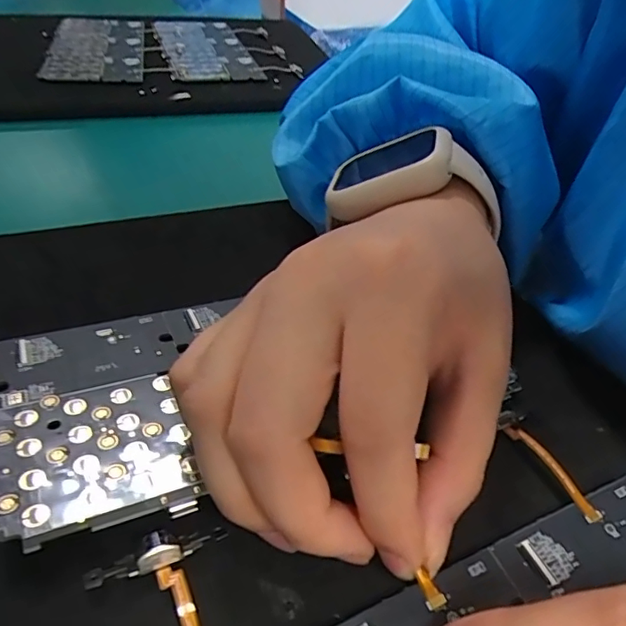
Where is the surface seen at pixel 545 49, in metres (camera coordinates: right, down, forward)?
(0.097, -0.110, 0.224)

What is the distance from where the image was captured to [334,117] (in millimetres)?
225

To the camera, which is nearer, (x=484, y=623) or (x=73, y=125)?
(x=484, y=623)

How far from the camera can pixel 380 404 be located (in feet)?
0.391

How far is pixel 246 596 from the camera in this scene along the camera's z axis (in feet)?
0.431

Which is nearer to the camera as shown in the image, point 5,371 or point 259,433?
point 259,433

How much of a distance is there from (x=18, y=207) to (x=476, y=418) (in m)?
0.433

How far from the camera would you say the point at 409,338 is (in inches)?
4.77

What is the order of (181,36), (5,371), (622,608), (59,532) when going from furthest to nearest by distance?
(181,36), (5,371), (59,532), (622,608)

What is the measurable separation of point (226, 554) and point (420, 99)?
170 millimetres

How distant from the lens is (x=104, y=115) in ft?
1.360

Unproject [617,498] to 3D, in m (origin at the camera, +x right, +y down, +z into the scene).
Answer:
(0.091, 0.055, 0.158)

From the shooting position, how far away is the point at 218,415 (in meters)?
0.122

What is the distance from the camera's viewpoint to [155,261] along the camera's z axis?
0.791ft

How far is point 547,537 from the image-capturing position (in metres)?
0.146

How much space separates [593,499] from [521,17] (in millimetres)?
201

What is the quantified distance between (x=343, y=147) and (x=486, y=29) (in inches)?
4.25

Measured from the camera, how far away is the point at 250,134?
0.463 m

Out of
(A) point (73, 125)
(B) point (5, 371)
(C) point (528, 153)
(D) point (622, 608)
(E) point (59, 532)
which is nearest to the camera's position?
(D) point (622, 608)

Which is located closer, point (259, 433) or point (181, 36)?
point (259, 433)

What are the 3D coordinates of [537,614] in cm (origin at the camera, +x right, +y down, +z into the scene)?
(4.6, 6.2, 10.9)

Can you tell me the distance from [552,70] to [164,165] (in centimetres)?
33.6

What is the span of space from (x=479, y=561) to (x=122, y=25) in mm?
577
